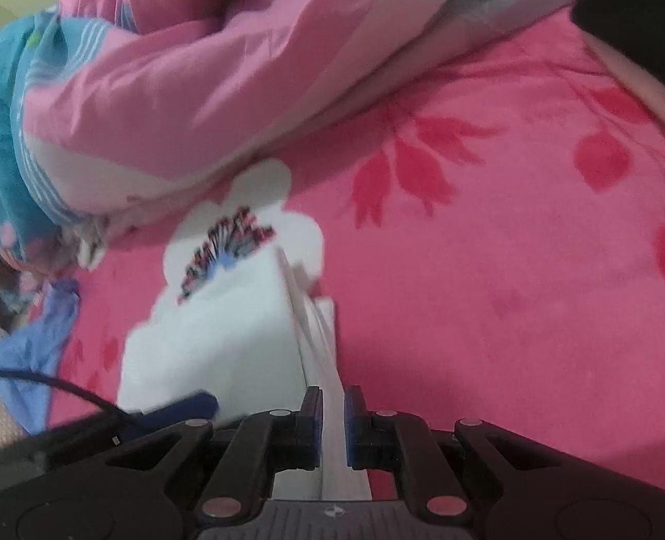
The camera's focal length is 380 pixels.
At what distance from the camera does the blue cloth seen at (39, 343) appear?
The depth is 55.3 cm.
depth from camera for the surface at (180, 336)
29.2 cm, roughly.
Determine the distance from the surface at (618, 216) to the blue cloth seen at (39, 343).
Just about 82.5 cm.
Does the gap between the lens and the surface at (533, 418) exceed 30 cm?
no
